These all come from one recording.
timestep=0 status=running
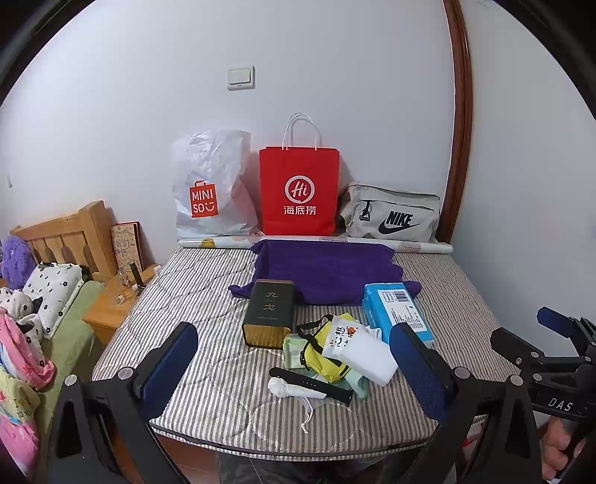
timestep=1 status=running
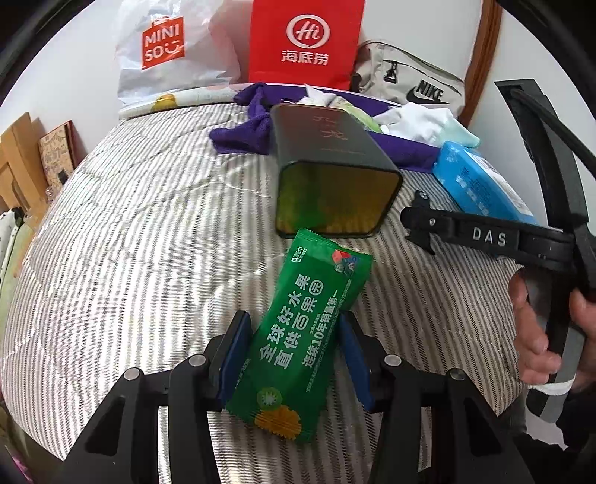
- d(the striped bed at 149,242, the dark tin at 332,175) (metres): 0.137
